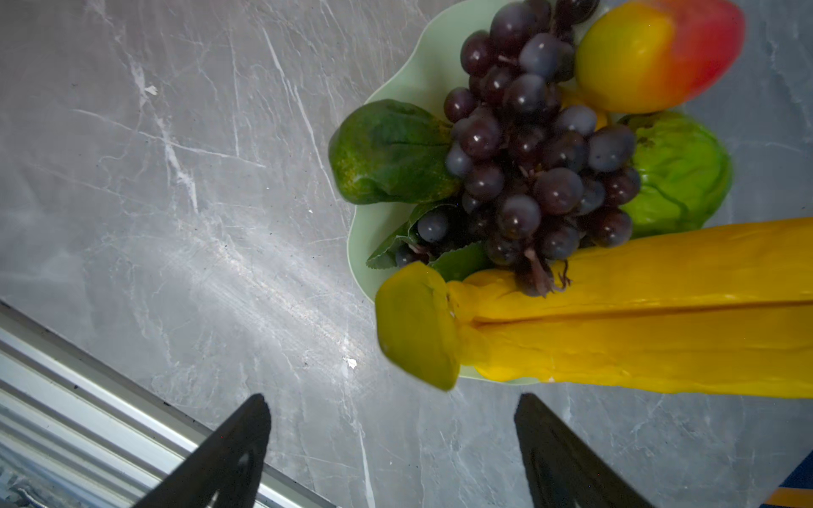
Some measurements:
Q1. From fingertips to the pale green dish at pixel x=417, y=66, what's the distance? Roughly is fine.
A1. Close to 16 cm.

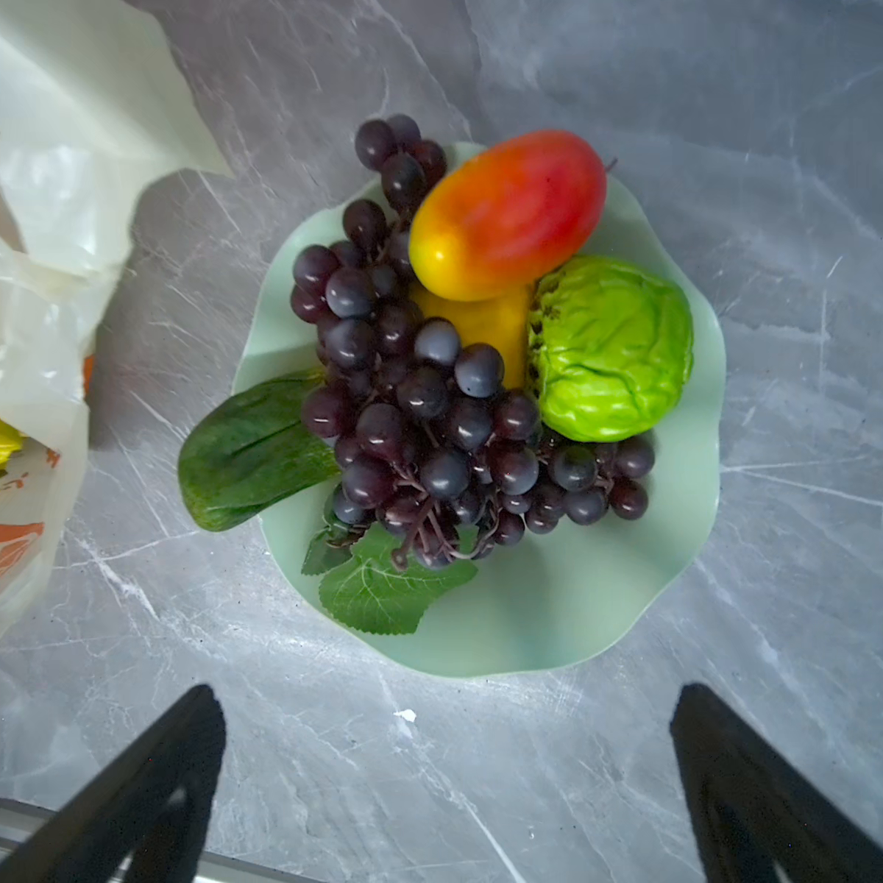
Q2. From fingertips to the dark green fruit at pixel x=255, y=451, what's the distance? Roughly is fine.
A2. Close to 14 cm.

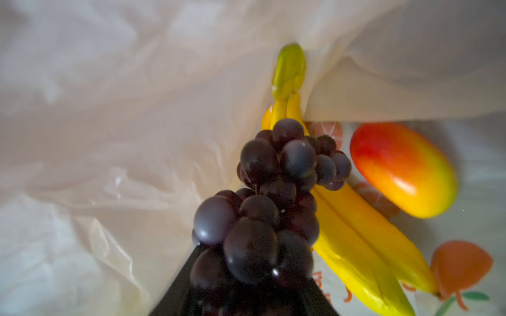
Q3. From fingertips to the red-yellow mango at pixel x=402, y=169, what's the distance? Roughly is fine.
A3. Close to 13 cm.

